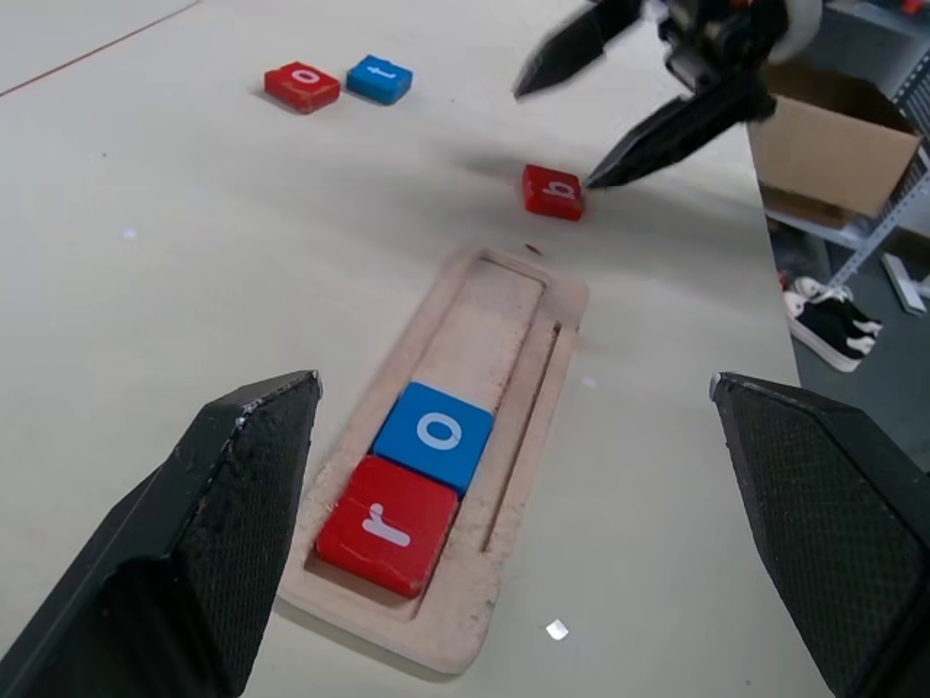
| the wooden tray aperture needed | 60 millimetres |
